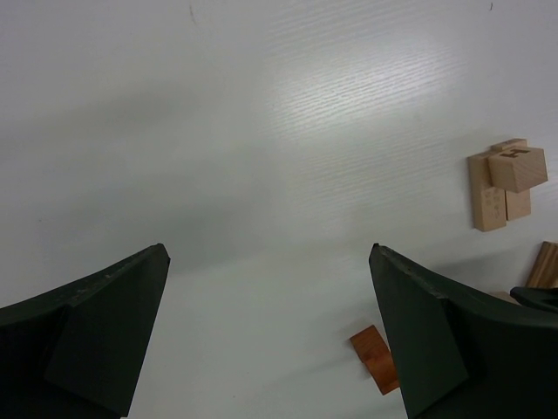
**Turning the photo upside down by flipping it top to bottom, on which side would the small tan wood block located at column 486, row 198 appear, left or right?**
right

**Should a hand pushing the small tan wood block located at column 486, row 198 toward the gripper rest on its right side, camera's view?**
yes

